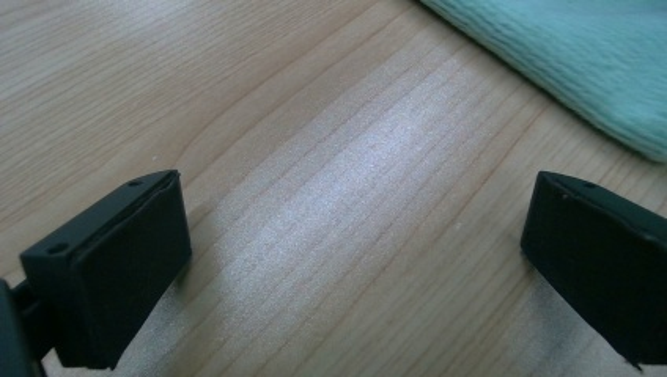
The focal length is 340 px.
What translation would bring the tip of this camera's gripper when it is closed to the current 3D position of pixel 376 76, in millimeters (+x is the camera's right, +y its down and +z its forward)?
(5, -42, 9)

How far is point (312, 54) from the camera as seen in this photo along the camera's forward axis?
123 millimetres

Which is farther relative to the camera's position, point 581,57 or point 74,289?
point 581,57

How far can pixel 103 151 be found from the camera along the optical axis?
10.7cm

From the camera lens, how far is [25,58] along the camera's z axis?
12.1 centimetres

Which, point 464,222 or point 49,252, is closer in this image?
point 49,252

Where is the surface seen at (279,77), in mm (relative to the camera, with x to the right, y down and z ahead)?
(-19, -39, 119)

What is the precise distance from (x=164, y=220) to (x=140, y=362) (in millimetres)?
39

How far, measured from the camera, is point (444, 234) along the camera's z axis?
0.099m

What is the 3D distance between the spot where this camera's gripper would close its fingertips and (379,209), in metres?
0.012

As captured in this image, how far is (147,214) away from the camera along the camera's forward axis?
70 millimetres

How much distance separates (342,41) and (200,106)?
0.184 ft

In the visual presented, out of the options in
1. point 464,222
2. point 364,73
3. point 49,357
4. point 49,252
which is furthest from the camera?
point 364,73

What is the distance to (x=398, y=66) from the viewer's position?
0.122 m

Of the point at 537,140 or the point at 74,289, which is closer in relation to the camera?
the point at 74,289

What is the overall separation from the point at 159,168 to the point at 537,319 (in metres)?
0.116

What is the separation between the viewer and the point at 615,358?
0.285 ft

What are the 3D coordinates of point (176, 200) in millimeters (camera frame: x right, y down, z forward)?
(-37, 3, 79)

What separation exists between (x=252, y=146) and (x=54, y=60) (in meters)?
0.081

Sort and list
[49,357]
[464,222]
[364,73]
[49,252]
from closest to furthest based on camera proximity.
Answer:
1. [49,252]
2. [49,357]
3. [464,222]
4. [364,73]

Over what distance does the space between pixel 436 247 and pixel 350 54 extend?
0.075 metres

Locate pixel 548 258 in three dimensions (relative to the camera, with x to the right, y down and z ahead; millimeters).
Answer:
(48, 16, 76)

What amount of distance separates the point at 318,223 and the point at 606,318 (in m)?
0.067

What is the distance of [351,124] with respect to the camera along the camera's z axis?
112 millimetres

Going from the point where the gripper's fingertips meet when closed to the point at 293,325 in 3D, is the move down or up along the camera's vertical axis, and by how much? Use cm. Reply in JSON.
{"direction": "down", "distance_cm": 3.4}

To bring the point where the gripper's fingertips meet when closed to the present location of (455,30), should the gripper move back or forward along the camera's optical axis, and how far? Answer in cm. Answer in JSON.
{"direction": "forward", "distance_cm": 1.8}

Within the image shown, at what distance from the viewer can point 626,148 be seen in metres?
0.111
